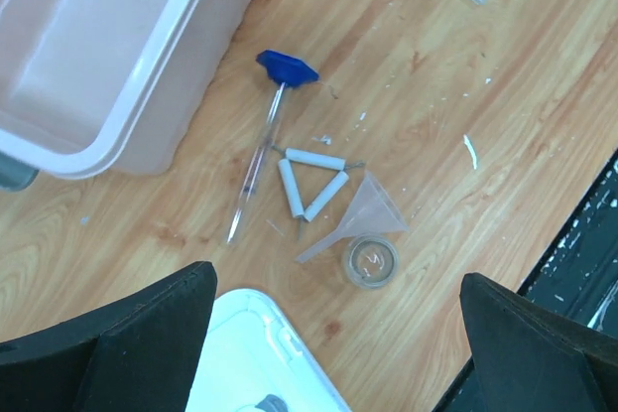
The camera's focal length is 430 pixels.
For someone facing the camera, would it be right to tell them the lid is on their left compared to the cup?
No
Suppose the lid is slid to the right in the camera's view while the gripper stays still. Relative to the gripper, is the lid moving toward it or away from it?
Toward it
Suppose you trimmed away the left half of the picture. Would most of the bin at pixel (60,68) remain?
No
